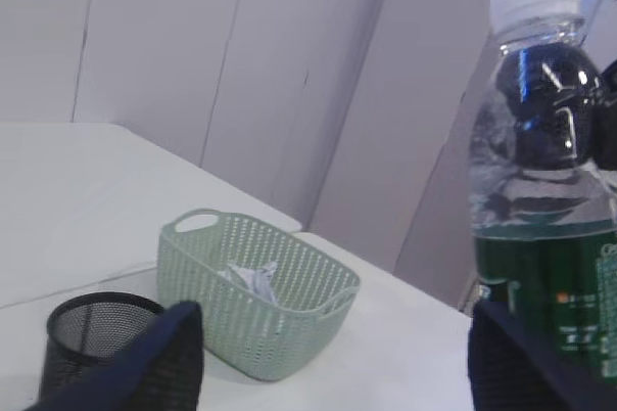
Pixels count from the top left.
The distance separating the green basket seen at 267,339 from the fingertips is 37.2 cm.
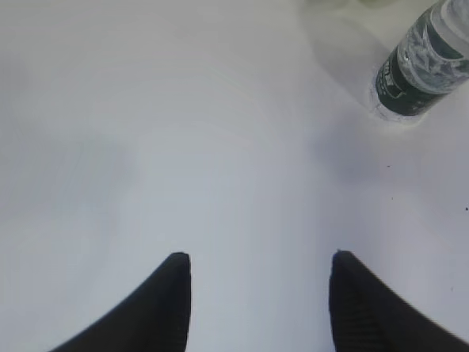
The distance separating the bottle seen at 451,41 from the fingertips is 23.2 cm.
